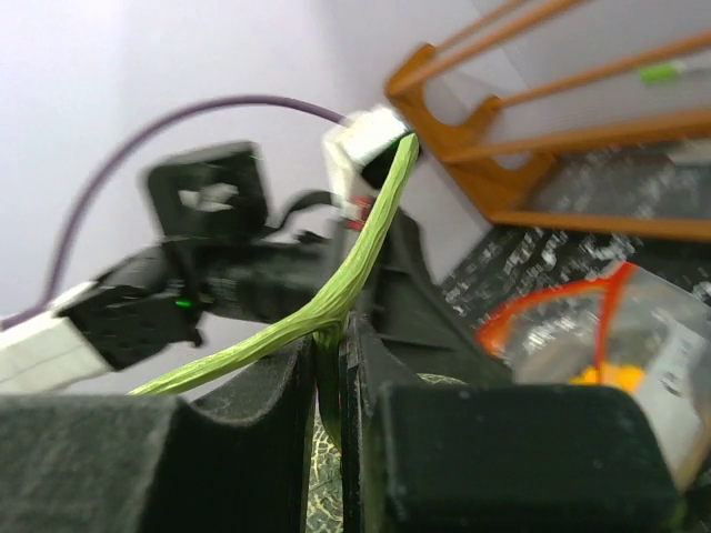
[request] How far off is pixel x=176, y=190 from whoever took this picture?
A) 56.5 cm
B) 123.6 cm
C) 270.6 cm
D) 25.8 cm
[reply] D
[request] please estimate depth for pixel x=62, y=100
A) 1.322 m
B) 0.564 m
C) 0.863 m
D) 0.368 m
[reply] B
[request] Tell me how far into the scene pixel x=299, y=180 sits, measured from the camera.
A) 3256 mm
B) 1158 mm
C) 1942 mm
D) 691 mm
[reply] D
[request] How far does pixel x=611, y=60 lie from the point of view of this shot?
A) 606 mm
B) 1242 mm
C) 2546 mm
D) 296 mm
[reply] A
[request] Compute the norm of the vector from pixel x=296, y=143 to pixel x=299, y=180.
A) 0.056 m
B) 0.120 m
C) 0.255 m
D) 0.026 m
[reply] A
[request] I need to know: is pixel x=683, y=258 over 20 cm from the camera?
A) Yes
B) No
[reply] A
